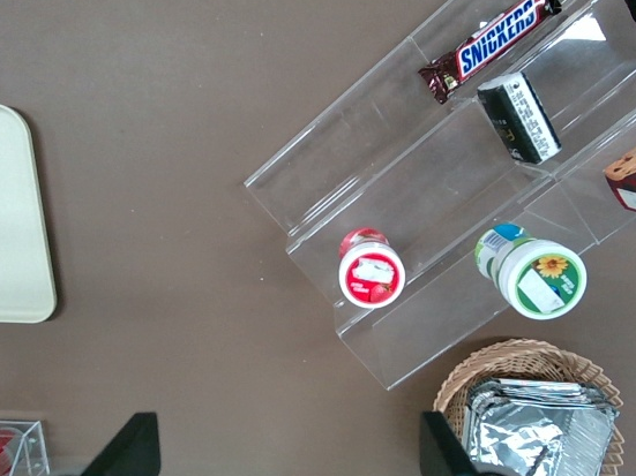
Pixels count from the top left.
Which horizontal direction must the green gum itself travel to be centred in the picture?
left

In this photo, is the gripper on the left or the right side of the red-lidded bottle?
left

